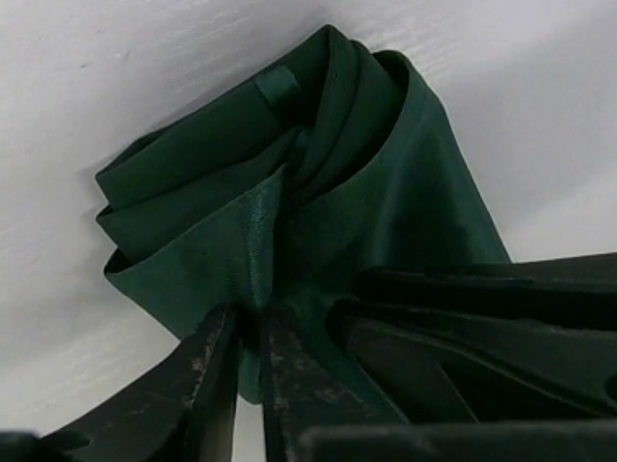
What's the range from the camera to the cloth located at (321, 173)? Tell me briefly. 0.149 m or so.
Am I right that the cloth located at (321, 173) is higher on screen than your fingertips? Yes.
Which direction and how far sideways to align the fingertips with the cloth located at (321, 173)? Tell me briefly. Best guess: 0.017 m to the right.
